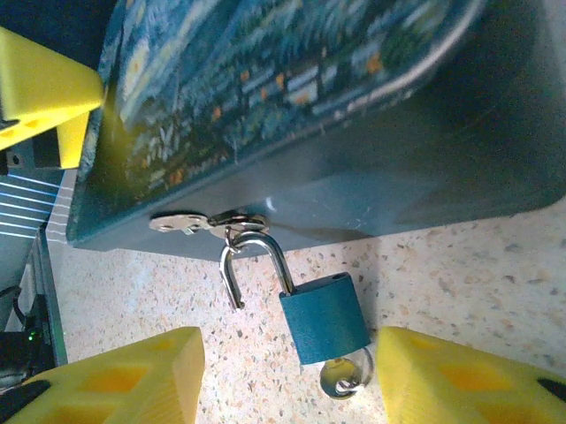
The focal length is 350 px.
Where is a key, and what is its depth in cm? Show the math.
Position in the image: (345, 378)
Endpoints: (321, 385), (371, 367)
Size in pixels = sqrt((371 - 321)^2 + (385 - 367)^2) = 53 px
Real size ≈ 1.8 cm
Depth = focal length * real size / size in pixels = 350 * 1.8 / 53 = 11.9 cm
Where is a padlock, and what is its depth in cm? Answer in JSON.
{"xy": [325, 318], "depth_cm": 10.8}
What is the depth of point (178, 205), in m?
0.086
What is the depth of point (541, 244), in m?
0.089
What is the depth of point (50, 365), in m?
0.393
